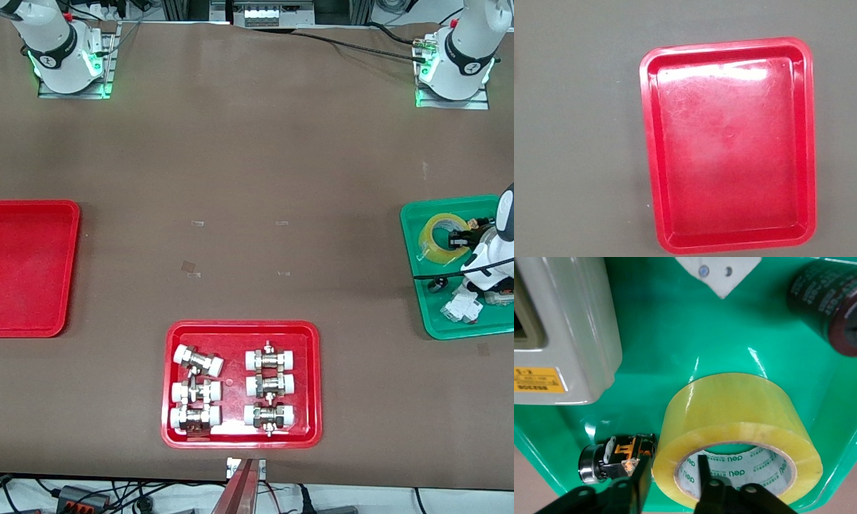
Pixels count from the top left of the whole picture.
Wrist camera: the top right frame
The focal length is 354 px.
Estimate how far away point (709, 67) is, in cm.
56.0
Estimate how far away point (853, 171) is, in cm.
59.2
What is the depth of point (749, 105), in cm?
57.2
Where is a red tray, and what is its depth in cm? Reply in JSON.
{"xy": [727, 143], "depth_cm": 58.3}
